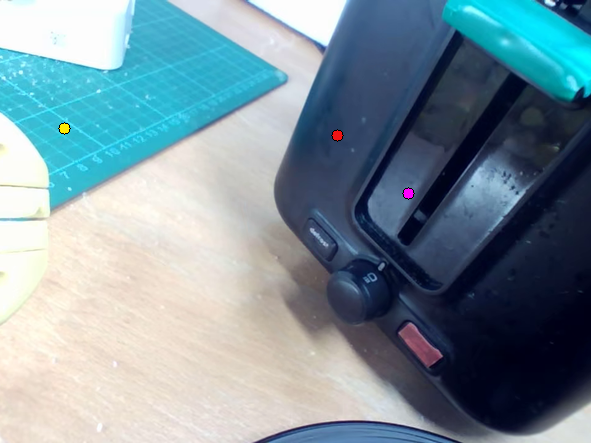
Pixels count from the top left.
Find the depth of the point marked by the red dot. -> 27.2 centimeters.
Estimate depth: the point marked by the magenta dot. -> 24.7 centimeters.
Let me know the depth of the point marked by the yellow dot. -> 36.5 centimeters.
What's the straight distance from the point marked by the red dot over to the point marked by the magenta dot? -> 5.8 centimeters.
